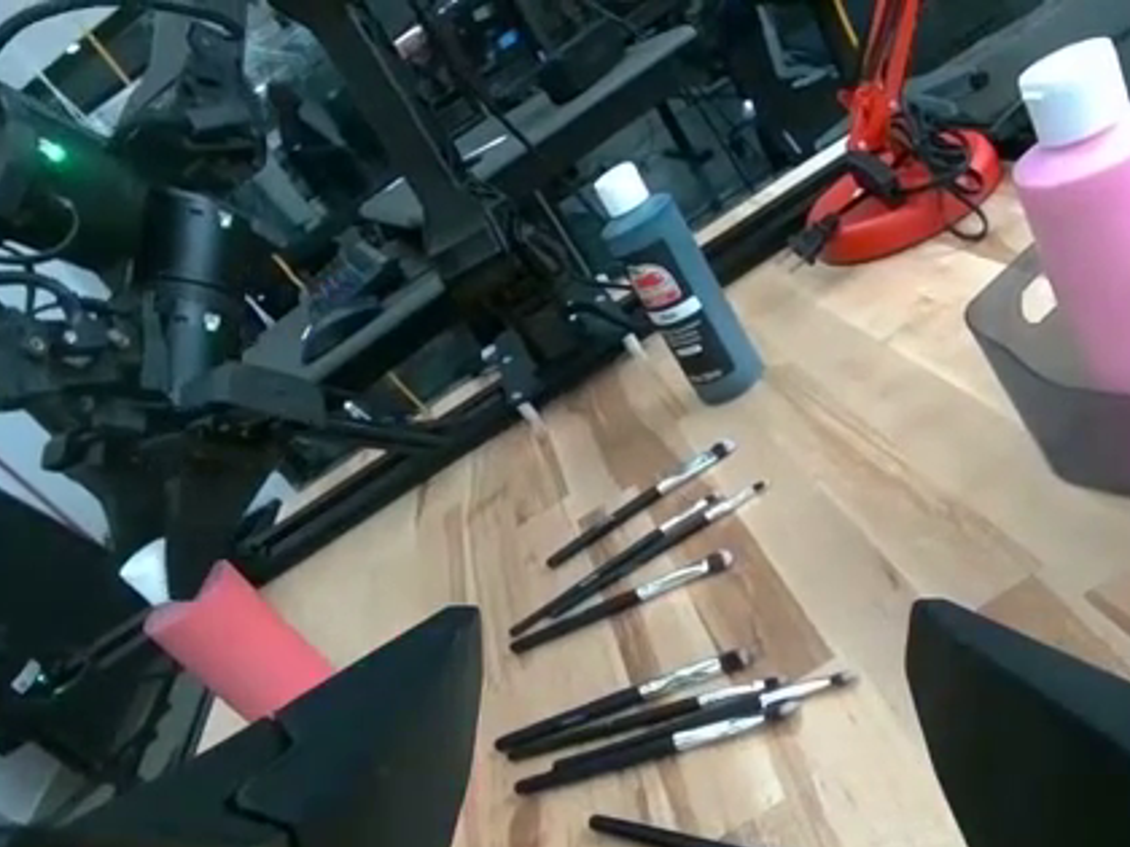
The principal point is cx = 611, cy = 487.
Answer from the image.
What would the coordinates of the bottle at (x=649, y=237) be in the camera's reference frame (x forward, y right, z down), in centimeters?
(53.6, 1.2, -15.2)
